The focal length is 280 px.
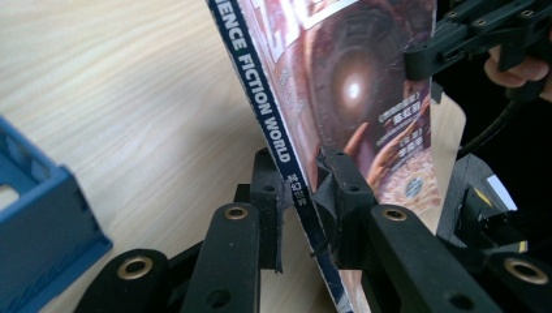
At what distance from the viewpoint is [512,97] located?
24.7 centimetres

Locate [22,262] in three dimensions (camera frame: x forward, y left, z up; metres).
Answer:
(0.127, 0.115, -0.048)

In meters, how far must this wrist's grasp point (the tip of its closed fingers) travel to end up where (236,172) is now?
0.136

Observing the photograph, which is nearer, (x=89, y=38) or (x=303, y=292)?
(x=303, y=292)

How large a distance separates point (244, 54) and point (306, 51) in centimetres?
6.8

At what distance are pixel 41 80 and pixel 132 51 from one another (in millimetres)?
77

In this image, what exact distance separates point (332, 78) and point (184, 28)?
225 mm

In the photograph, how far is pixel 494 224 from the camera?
1.192m

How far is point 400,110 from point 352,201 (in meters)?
0.153

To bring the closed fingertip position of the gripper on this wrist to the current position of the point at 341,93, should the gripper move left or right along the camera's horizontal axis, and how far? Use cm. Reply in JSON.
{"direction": "right", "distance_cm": 2.8}

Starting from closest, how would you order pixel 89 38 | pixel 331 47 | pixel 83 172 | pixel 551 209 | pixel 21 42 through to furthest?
pixel 331 47 → pixel 83 172 → pixel 21 42 → pixel 89 38 → pixel 551 209

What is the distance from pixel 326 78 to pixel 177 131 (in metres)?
0.146

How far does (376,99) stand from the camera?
0.182 m

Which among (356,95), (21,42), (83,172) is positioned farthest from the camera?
(21,42)

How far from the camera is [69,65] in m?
0.236

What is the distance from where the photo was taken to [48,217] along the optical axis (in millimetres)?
118

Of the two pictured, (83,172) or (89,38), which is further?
(89,38)

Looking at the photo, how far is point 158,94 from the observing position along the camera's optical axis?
25.3 cm

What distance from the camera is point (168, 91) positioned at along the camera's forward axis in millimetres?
258

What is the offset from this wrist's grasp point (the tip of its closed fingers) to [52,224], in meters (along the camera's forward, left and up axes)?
(0.011, 0.109, -0.023)

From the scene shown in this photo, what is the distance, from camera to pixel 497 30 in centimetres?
17.5

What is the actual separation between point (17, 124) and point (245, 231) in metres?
0.225

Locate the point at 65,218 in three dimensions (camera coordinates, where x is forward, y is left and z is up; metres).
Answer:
(0.129, 0.096, -0.028)

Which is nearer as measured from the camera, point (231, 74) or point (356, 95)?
point (356, 95)

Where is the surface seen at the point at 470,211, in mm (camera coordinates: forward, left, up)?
(1240, -862, -244)

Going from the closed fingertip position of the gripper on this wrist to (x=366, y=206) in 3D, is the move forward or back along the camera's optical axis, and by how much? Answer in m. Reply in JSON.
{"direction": "back", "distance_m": 0.039}

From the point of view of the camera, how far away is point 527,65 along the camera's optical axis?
210mm
